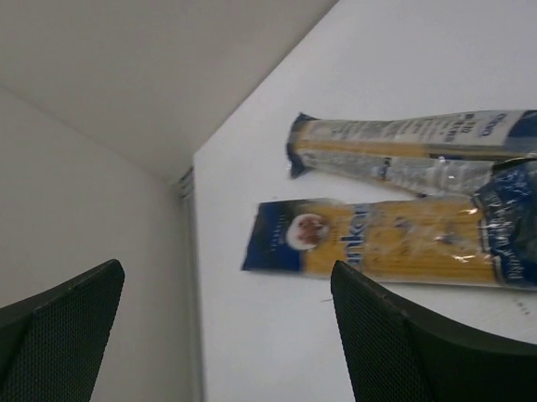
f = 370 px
Tell me the along-axis distance from the gripper's tips to the packet at x=445, y=153.
13.5 cm
How far do I shift left or right to line up with the packet at x=445, y=153?
Right by 16.0 cm
